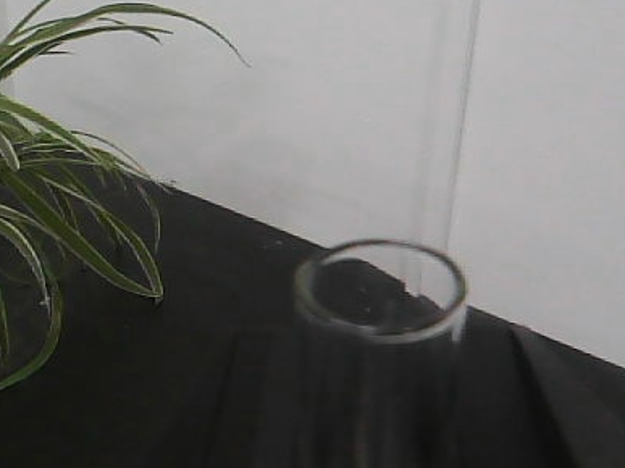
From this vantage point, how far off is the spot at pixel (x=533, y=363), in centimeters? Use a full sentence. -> Measured from the camera, the spot at pixel (x=533, y=363) is 10.2 cm away.
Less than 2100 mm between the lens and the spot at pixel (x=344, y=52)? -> yes
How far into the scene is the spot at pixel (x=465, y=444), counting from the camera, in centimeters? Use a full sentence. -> The spot at pixel (x=465, y=444) sits 9.1 cm from the camera.
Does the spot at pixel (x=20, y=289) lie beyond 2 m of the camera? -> no
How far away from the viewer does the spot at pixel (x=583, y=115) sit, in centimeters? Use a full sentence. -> Looking through the camera, the spot at pixel (x=583, y=115) is about 72.4 cm away.
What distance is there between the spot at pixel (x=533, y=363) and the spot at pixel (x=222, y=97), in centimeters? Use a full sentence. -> The direct distance between the spot at pixel (x=533, y=363) and the spot at pixel (x=222, y=97) works out to 91.1 cm.
